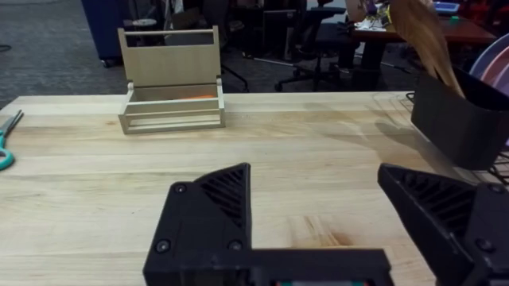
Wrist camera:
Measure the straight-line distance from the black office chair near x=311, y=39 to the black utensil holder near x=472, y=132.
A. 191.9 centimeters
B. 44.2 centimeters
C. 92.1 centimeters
A

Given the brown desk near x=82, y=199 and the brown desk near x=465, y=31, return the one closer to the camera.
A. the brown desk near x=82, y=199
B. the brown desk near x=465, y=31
A

